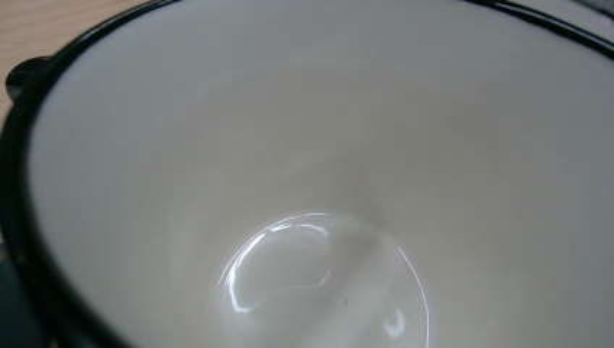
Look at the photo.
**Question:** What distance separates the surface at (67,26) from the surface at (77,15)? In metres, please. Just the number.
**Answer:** 0.029

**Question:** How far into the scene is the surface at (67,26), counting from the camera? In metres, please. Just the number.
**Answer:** 0.296

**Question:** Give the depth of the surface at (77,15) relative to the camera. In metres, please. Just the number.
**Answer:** 0.315

